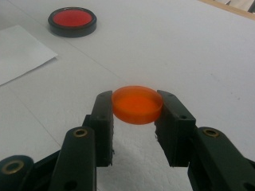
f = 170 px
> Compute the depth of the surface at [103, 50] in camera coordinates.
around 0.22 meters
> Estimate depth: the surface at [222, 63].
around 0.23 meters
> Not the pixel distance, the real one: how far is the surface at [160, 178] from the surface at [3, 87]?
around 0.17 meters
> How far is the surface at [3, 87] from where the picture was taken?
around 0.17 meters
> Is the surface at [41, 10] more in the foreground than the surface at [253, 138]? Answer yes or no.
no
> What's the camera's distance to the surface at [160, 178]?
around 0.13 meters
